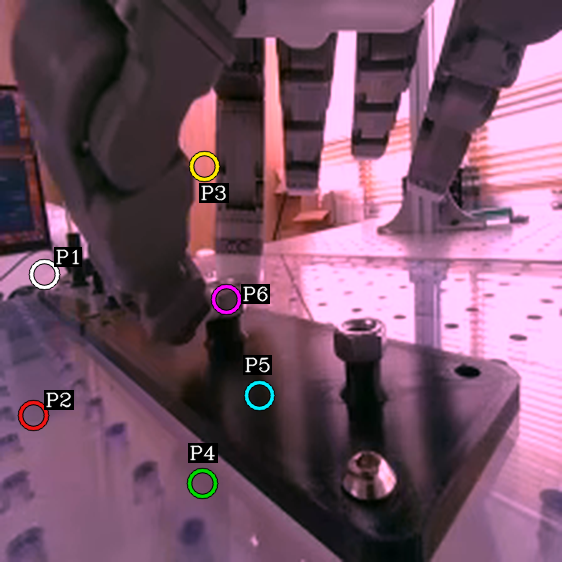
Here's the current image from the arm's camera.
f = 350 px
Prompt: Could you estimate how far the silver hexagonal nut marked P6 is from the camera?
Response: 13.4 cm

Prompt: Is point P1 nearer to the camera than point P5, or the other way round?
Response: point P5

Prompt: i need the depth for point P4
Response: 7.9 cm

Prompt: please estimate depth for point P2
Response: 12.0 cm

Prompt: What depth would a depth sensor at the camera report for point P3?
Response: 302.5 cm

